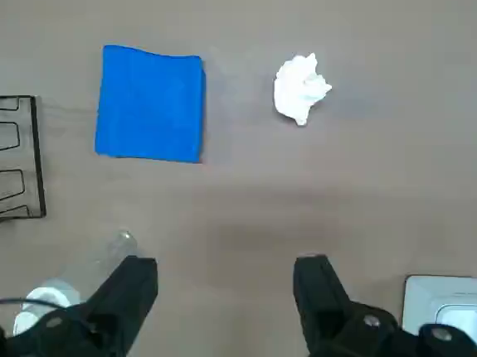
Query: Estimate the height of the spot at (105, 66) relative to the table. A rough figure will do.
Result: 1 in
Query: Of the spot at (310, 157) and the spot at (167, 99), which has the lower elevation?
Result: the spot at (310, 157)
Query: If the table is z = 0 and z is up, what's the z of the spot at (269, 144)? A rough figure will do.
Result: 0 in
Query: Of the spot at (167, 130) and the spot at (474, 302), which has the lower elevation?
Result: the spot at (167, 130)
